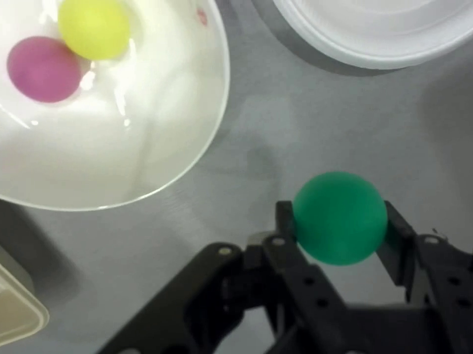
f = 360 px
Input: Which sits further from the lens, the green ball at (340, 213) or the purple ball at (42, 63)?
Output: purple ball
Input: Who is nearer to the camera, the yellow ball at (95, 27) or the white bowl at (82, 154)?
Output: yellow ball
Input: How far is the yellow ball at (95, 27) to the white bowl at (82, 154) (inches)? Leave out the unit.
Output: 4
